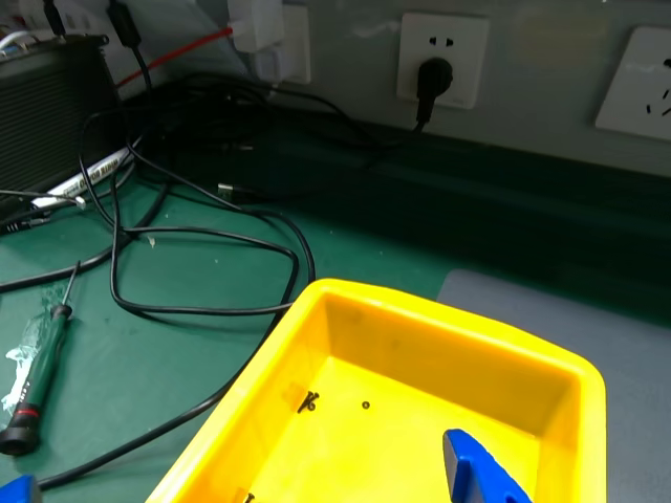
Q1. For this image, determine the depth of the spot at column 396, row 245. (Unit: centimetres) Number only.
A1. 34.0

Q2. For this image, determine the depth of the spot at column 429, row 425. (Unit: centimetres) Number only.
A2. 21.9

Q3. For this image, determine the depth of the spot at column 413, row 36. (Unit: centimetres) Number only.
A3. 39.9

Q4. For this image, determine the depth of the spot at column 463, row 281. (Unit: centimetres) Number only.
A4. 30.0

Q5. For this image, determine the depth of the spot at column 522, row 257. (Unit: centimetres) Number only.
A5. 31.8

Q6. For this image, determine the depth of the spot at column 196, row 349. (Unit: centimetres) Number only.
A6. 27.2

